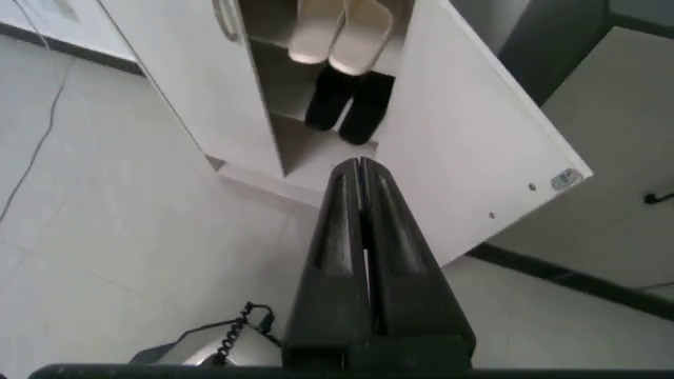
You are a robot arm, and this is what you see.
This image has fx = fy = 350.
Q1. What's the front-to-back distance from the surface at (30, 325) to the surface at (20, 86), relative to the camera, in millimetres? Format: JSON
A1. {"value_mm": 284}

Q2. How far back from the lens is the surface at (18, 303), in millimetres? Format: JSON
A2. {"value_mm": 1053}

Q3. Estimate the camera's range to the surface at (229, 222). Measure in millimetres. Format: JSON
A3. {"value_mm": 1100}

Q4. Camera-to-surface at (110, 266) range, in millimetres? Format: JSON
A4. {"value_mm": 1084}

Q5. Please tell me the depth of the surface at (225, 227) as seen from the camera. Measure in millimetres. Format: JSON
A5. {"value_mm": 1099}

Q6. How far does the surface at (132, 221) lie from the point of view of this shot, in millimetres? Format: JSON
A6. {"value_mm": 1116}

